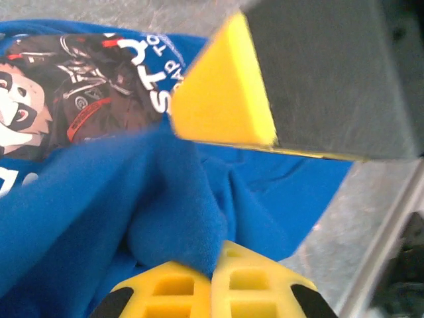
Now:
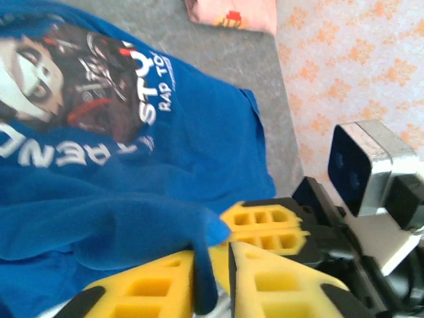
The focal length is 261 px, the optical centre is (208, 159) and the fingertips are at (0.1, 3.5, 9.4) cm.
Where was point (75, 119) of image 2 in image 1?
[77, 134]
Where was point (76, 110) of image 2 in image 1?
[73, 122]
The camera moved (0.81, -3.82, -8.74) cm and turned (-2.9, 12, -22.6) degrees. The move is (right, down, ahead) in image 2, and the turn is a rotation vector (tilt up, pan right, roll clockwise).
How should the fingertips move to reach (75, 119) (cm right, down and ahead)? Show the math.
Same point in image 1: (77, 134)
Lens distortion: small
Corrected for the turn = (77, 134) rotated by (2.9, -12, 22.6) degrees = (25, 49)
Shift in y = 49 − 119 = -70 px
Pixels from centre = 49 − 159 = -110 px
Depth = (focal length × move down − pixels from centre × move ahead) / shift = (261 × (-3.82) − (-110) × (-8.74)) / (-70) = (-997.02 − 961.4) / (-70) = -1958.42 / (-70) = 28.0 cm
Right of the camera = (x − centre x) × depth / focal length = (75 − 208) × 28.0 / 261 = -14.3 cm
Down from the camera = (y − centre y) × depth / focal length = (119 − 159) × 28.0 / 261 = -4.3 cm
From the fingertips = (right, down, depth) − fingertips = (-14.3, -4.3, 28.0) − (0.1, 3.5, 9.4) = (-14.4, -7.8, 18.6) cm
If I closed now, would that point be between the fingertips? no
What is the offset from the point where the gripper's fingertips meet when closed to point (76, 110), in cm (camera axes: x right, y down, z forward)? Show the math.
Same point in image 1: (73, 122)
Lens distortion: small
Corrected for the turn = (73, 122) rotated by (2.9, -12, 22.6) degrees = (26, 34)
Shift in y = 34 − 110 = -76 px
Pixels from centre = 34 − 159 = -125 px
Depth = (focal length × move down − pixels from centre × move ahead) / shift = (261 × (-3.82) − (-125) × (-8.74)) / (-76) = (-997.02 − 1092.5) / (-76) = -2089.52 / (-76) = 27.5 cm
Right of the camera = (x − centre x) × depth / focal length = (76 − 208) × 27.5 / 261 = -13.9 cm
Down from the camera = (y − centre y) × depth / focal length = (110 − 159) × 27.5 / 261 = -5.2 cm
From the fingertips = (right, down, depth) − fingertips = (-13.9, -5.2, 27.5) − (0.1, 3.5, 9.4) = (-14.0, -8.7, 18.1) cm
If I closed now, would that point be between the fingertips? no
